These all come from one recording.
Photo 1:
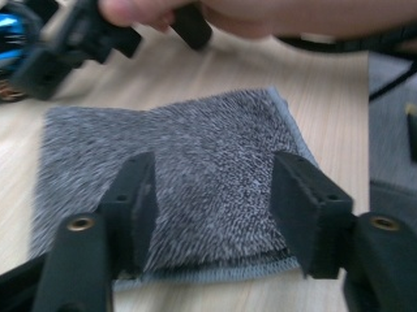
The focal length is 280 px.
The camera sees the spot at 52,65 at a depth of 0.17 meters.
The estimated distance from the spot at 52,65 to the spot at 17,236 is 0.10 meters.
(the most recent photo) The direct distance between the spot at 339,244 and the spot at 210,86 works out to 0.17 meters.
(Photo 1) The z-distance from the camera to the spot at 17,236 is 0.14 meters.
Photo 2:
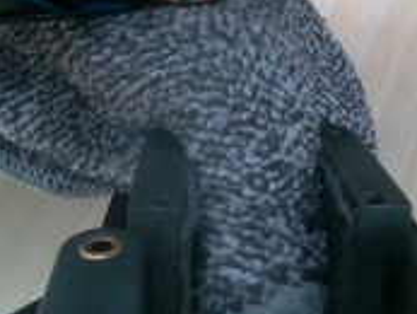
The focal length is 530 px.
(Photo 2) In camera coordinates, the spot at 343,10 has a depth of 0.24 meters.
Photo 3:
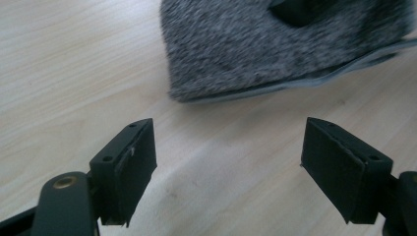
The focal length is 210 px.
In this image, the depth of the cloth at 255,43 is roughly 0.13 meters.
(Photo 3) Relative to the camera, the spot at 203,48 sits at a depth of 0.13 meters.
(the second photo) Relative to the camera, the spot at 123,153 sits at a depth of 0.10 meters.
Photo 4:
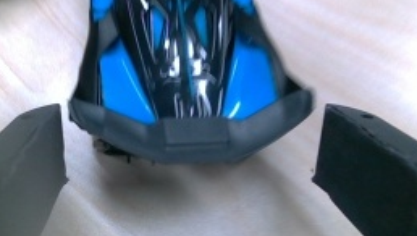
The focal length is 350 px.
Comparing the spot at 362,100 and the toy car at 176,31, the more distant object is the spot at 362,100.
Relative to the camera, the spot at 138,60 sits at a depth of 0.11 meters.
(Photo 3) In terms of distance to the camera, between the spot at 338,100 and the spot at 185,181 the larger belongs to the spot at 338,100.
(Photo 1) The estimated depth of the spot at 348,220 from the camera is 0.07 meters.
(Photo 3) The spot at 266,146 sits 0.15 meters from the camera.
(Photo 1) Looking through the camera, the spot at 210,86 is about 0.22 meters away.
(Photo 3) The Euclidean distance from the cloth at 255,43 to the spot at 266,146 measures 0.07 meters.
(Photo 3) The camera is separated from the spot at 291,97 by 0.17 meters.
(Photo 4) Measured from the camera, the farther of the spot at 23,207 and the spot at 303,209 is the spot at 303,209.
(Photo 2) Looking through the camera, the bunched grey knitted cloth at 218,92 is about 0.09 meters away.
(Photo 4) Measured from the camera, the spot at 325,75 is 0.15 meters away.
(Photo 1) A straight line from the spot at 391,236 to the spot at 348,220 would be 0.01 meters long.
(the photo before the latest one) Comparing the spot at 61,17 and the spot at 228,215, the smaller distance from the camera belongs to the spot at 228,215.
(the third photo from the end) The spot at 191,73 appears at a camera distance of 0.09 meters.
